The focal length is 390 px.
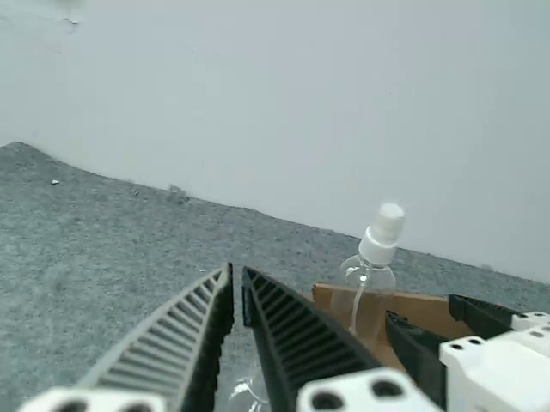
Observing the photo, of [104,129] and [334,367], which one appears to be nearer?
[334,367]

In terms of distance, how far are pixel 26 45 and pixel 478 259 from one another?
2.342 ft

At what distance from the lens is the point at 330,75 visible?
1.537ft

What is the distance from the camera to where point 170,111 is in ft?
1.77

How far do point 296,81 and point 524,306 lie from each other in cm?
40.6

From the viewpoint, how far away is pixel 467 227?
52.9cm

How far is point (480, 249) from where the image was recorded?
0.54 meters

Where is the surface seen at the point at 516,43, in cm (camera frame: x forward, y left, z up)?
(41.1, -25.8, 17.5)

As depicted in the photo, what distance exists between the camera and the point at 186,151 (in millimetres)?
566

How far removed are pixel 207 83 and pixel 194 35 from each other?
2.30 inches

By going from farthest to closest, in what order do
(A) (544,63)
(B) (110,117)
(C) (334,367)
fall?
(B) (110,117) > (A) (544,63) > (C) (334,367)

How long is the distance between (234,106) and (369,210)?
235 mm

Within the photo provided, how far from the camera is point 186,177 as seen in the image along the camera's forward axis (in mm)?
590

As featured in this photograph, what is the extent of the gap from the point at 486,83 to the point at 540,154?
11.1 cm

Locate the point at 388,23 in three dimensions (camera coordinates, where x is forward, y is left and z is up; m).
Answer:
(0.431, -0.128, 0.204)

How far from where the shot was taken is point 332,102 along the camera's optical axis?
1.587 ft

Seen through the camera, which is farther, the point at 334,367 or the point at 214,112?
the point at 214,112

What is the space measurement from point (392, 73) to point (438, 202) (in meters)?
0.18

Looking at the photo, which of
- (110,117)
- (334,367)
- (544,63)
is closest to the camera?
(334,367)

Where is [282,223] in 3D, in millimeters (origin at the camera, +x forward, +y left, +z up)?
(570, -13, -23)

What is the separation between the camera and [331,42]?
0.45 meters

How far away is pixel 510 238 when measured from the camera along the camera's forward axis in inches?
20.53
